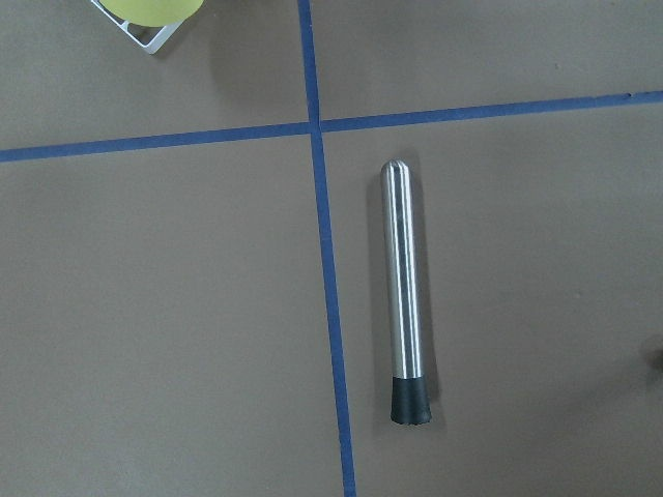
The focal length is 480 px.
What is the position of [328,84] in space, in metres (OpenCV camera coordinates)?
(-0.003, -0.139, 0.400)

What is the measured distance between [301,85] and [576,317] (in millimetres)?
300

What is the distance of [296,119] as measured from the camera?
0.399 metres

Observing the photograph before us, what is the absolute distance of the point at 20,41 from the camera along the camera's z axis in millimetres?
395

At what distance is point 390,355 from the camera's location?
0.402 metres

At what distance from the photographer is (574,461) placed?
0.405 m

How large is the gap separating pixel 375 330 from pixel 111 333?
21.8cm

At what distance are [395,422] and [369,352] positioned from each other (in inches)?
2.47

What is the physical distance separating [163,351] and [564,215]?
35.2cm

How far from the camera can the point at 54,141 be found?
0.396m

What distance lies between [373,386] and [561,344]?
0.162 meters

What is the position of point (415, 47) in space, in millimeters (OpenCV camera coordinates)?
(70, -170, 401)

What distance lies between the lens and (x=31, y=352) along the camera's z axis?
0.397m

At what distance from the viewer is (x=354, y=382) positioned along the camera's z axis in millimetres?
401

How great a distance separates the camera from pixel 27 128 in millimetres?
396

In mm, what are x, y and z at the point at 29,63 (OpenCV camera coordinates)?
(-250, -155, 395)

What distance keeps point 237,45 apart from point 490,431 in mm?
384

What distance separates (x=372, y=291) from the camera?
40.1cm
